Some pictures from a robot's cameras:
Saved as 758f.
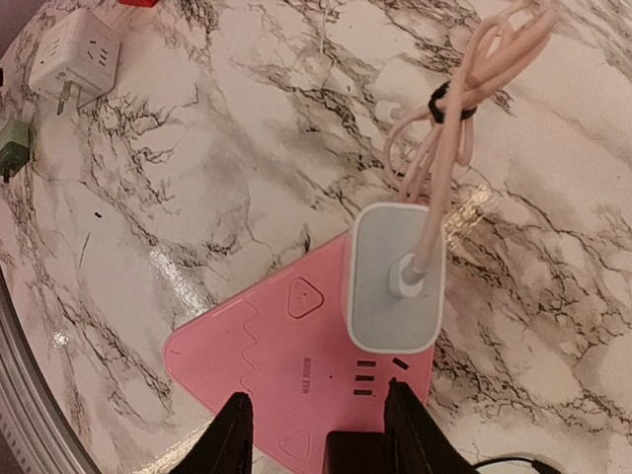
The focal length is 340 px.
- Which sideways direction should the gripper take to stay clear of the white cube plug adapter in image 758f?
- Right.
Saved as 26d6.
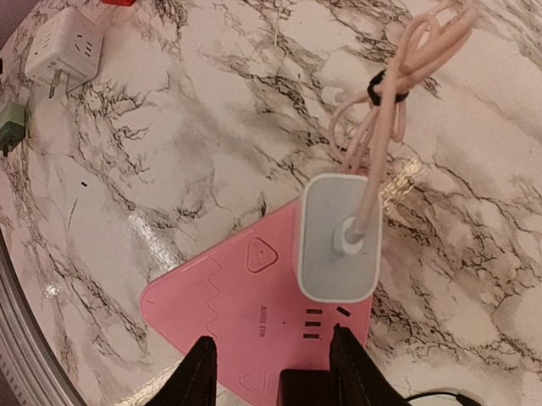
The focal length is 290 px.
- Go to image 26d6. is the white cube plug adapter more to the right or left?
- Left.
